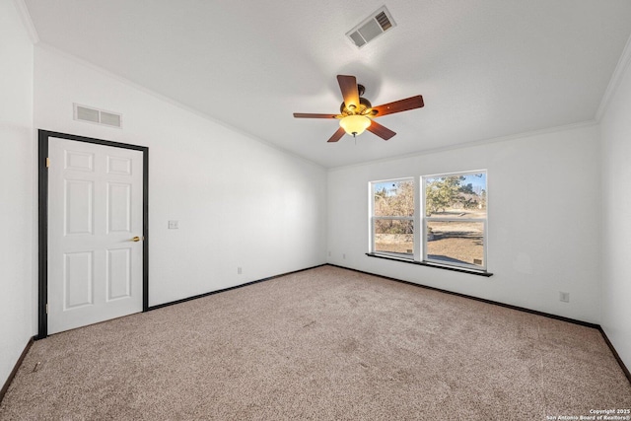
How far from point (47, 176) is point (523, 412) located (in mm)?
4643

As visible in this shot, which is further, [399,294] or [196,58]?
[399,294]

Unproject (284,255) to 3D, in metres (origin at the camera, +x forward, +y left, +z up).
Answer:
(4.80, 0.64, -0.93)

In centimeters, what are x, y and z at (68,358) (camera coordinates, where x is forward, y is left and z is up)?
(211, 223, -133)

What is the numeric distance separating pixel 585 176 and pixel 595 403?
7.75 feet

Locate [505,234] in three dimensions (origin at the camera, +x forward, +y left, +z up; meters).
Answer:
(3.24, -2.64, -0.33)

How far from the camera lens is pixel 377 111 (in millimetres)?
2205

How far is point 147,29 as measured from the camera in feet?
7.09

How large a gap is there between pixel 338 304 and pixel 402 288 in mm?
1318

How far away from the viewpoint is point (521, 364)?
2.01 m

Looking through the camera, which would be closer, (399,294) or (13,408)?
(13,408)

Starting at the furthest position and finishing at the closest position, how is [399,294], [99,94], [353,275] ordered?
[353,275], [399,294], [99,94]

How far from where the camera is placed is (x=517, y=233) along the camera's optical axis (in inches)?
124

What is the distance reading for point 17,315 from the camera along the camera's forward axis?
6.67 ft

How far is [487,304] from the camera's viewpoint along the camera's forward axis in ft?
10.8

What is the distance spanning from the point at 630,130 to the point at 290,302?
12.4 ft

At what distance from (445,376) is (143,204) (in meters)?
3.80

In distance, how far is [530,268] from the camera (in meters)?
3.04

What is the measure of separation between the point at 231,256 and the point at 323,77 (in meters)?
3.08

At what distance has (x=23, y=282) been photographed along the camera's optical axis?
218 centimetres

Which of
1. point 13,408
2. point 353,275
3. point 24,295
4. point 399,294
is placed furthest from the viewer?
point 353,275

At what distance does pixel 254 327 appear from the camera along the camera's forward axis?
267 cm

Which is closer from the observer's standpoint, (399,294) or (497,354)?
(497,354)
